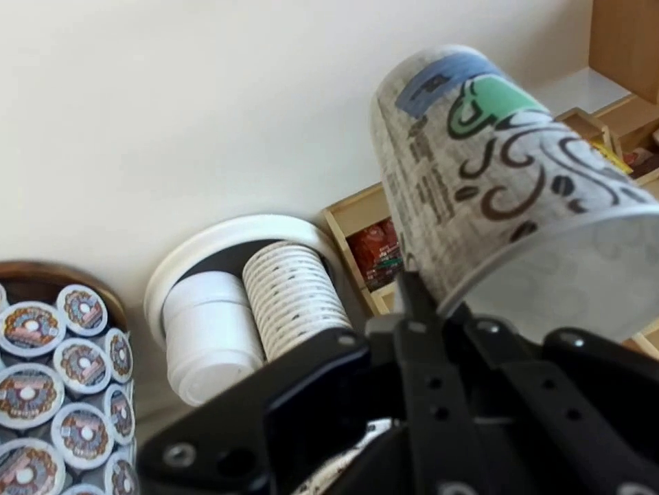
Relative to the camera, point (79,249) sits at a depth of 46.9cm.
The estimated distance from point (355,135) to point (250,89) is 11.9cm.
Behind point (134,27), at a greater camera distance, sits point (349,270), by 17.2cm.
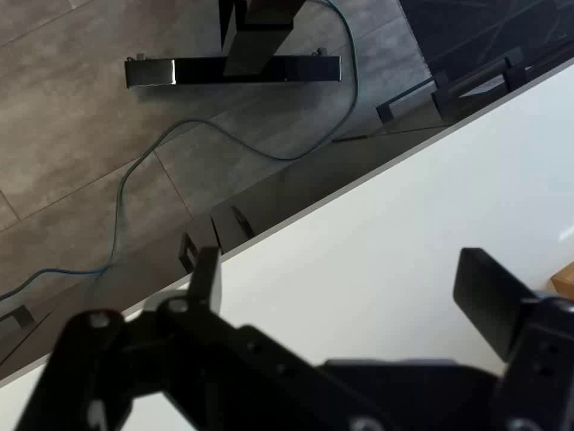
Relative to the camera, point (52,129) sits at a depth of 134.3cm.
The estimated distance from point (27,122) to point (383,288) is 125.7cm.
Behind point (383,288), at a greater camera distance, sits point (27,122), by 73.5cm.
